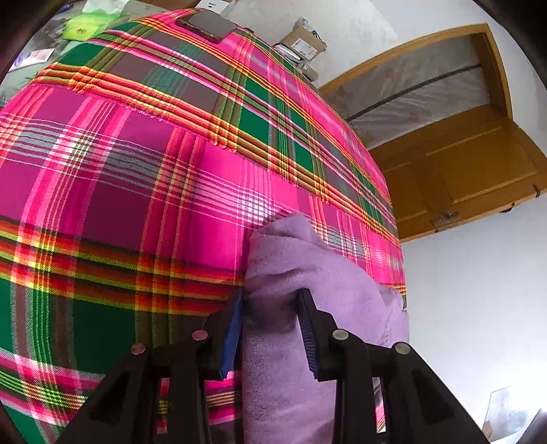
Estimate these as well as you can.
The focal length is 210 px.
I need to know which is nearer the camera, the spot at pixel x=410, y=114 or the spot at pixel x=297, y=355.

Should be the spot at pixel x=297, y=355.

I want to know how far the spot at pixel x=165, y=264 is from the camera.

It's 10.5 cm away.

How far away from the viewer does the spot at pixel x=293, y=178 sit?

Around 21.2 cm.

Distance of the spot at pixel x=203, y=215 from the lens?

The camera is 13.0 cm from the spot at pixel x=203, y=215.

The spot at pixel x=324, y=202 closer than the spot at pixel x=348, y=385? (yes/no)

No.

